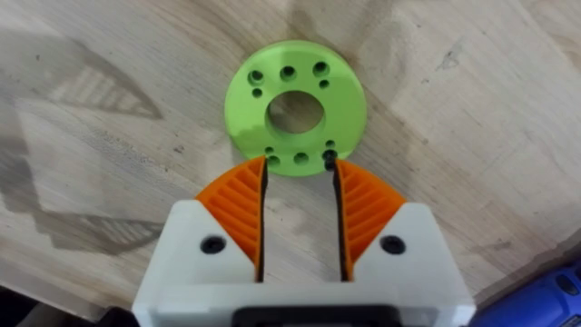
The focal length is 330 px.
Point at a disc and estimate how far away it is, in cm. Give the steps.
Position in the image: (345, 100)
Edge pixels: (234, 76), (358, 140)
Apparent size = √((358 − 234)² + (140 − 76)²) = 140 px
Real size ≈ 8.6 cm
Depth = focal length × real size ÷ apparent size = 330 × 8.6 ÷ 140 = 20.3 cm
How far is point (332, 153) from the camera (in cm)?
22.1
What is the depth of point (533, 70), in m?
0.207
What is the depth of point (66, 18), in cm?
19.5
